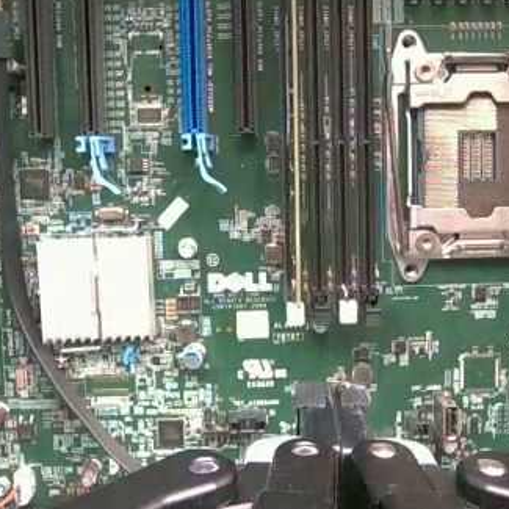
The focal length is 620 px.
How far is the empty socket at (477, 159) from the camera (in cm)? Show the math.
Real size ≈ 8.3 cm
Edges: (476, 54), (478, 256)
Size in pixels = √((478 - 476)² + (256 - 54)²) = 202 px
Depth = focal length · real size / size in pixels = 620 · 8.3 / 202 = 25.5 cm
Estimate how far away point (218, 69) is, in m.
0.251
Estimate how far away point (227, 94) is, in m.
0.252
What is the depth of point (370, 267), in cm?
25.4
